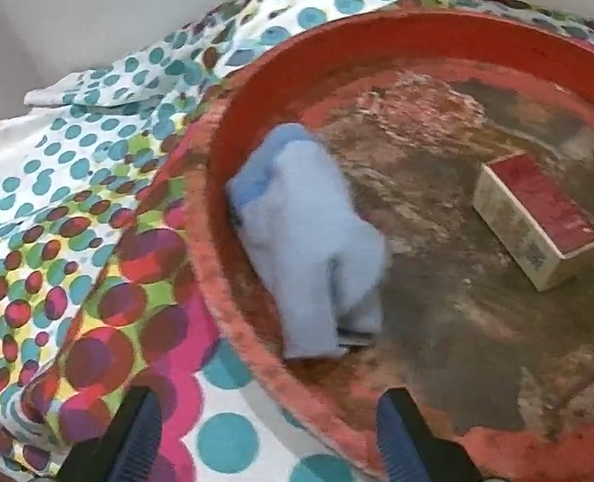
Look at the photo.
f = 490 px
The point at (474, 115) is at a depth of 29.4 cm.
The spotted cloth seen at (23, 274) appears at a camera distance of 35.4 cm.
From where the picture was taken, the blue sock seen at (314, 241) is about 17.0 cm away.
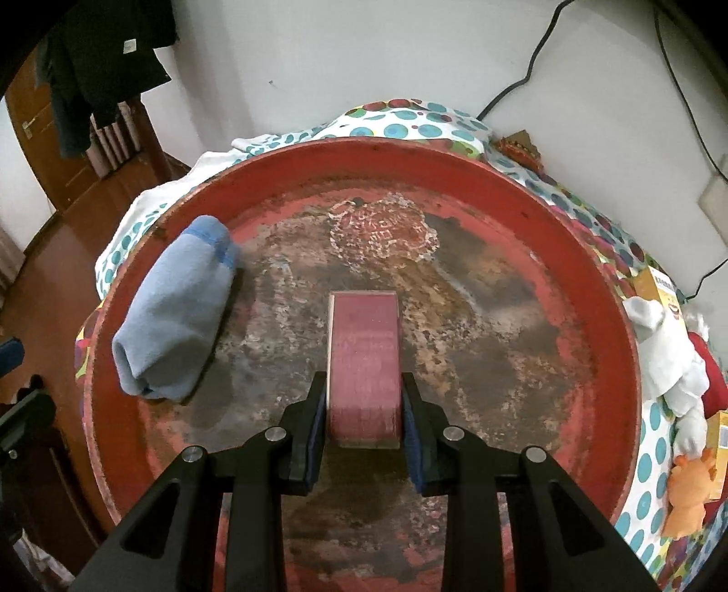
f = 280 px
The small red box seen at (364, 364) is at a depth of 11.2 cm.
The point at (156, 263) appears at a camera distance of 11.4 cm.
From where the picture was taken, the folded light-blue cloth seen at (175, 314) is about 11.2 cm away.
